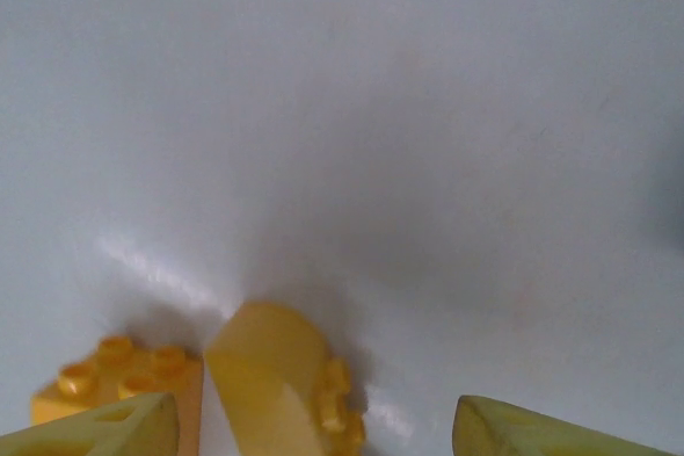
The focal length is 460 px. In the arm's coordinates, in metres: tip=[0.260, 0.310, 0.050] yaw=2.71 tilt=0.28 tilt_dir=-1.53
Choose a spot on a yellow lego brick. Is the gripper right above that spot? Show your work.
Yellow lego brick: at (281, 385)
Where the gripper would land: (323, 391)
Gap right in the image ≈ -0.008 m
Gap up in the image ≈ 0.004 m
Image right, in the arm's axes = (cos(yaw), sin(yaw)) = (cos(2.71), sin(2.71)) = (-0.908, 0.418)
Image up, in the arm's axes = (-sin(yaw), cos(yaw)) = (-0.418, -0.908)
Move = gap right * image right + gap up * image up = -0.008 * (-0.908, 0.418) + 0.004 * (-0.418, -0.908) = (0.006, -0.007) m
New position = tip + move = (0.260, 0.310) + (0.006, -0.007) = (0.266, 0.303) m
Length of the move = sqrt(0.006^2 + (-0.007)^2) = 0.009 m
Lined up (within 0.02 m)? 0.009 < 0.02, so yes
